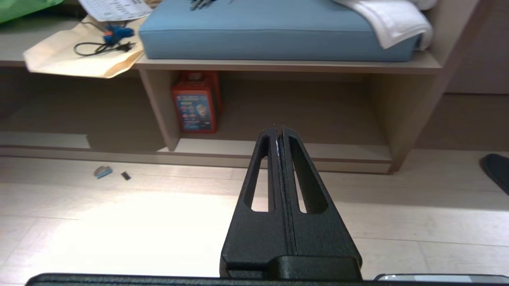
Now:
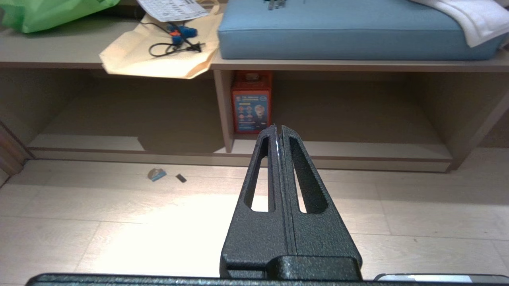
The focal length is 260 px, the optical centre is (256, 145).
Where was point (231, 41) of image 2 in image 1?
[151, 41]
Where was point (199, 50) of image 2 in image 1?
[127, 50]
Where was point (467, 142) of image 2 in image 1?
[402, 143]
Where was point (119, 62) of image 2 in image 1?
[44, 61]
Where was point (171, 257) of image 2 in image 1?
[99, 253]
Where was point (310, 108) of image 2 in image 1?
[261, 108]
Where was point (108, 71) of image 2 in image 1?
[29, 69]
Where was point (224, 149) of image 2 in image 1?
[167, 148]
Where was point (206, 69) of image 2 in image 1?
[128, 68]
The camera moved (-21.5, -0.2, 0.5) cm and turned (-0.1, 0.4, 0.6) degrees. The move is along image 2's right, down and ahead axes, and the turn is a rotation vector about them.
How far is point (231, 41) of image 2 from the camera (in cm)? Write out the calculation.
Same point in image 1: (151, 41)
Lens distortion: small
Corrected for the turn = (151, 41) rotated by (0.1, -0.4, -0.6) degrees = (148, 41)
Shift in x = 148 − 231 = -83 px
Pixels from centre = 148 − 256 = -108 px
Depth = (focal length × move right − pixels from centre × move ahead) / shift = (260 × (-21.5) − (-108) × 0.5) / (-83) = (-5590 − (-54)) / (-83) = -5536 / (-83) = 66.7 cm
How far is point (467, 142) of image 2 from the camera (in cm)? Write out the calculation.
Same point in image 1: (402, 143)
Lens distortion: small
Corrected for the turn = (402, 143) rotated by (0.1, -0.4, -0.6) degrees = (400, 141)
Shift in x = 400 − 467 = -67 px
Pixels from centre = 400 − 256 = 144 px
Depth = (focal length × move right − pixels from centre × move ahead) / shift = (260 × (-21.5) − 144 × 0.5) / (-67) = (-5590 − 72) / (-67) = -5662 / (-67) = 84.5 cm
